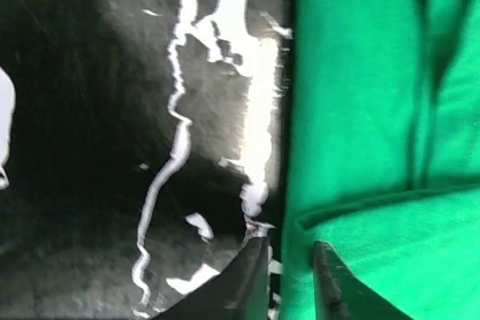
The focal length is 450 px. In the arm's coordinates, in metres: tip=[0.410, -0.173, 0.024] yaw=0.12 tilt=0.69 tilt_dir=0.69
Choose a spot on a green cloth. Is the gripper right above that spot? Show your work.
Green cloth: pixel (470, 50)
Going straight down, the gripper lands at: (290, 253)
Error right in the image ~ 0.075 m
Error up in the image ~ 0.058 m
Image right, in the arm's axes = (cos(yaw), sin(yaw)) = (cos(0.12), sin(0.12)) = (0.993, 0.120)
Image up, in the arm's axes = (-sin(yaw), cos(yaw)) = (-0.120, 0.993)
Move = error right * image right + error up * image up = 0.075 * (0.993, 0.120) + 0.058 * (-0.120, 0.993) = (0.068, 0.067) m
New position = tip + move = (0.410, -0.173) + (0.068, 0.067) = (0.478, -0.106) m
Distance to move = sqrt(0.068**2 + 0.067**2) = 0.095 m
Lined up (within 0.02 m)? 0.095 >= 0.02, so no
